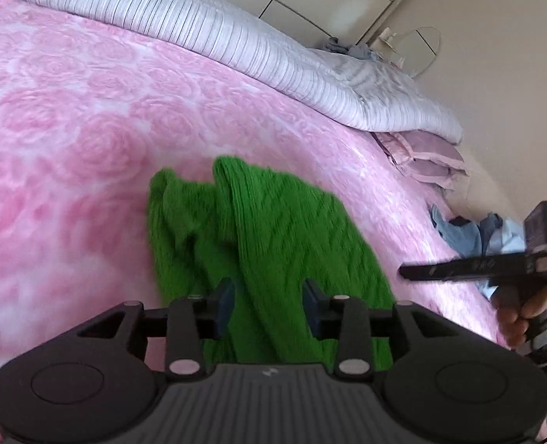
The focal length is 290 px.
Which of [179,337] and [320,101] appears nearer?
[179,337]

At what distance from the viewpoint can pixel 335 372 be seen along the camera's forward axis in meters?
0.059

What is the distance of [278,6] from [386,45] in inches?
34.11

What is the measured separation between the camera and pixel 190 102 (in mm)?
437

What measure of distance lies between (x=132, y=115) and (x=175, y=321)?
1.103 feet

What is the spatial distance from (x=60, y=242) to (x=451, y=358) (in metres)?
0.230

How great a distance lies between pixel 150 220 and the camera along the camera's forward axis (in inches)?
8.98

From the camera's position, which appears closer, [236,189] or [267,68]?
[236,189]

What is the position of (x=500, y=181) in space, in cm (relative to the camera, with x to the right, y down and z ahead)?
(115.7, -19.8, 112.3)

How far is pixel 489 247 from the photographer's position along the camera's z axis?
779mm

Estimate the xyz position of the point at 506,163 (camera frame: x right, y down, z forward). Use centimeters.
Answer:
(119.6, -28.8, 110.3)

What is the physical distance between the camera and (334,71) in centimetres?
101.6

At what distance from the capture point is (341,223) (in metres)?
0.301

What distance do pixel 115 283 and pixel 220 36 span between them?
2.060 ft

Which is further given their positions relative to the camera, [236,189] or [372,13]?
[372,13]

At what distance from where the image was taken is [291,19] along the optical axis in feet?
5.712

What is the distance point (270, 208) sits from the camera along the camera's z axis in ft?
0.829

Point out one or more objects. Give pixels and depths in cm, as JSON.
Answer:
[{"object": "green knit sweater", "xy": [260, 246], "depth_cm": 22.1}, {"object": "pink rose blanket", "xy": [62, 130], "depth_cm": 23.6}, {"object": "striped quilt", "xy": [237, 40], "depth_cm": 60.1}]
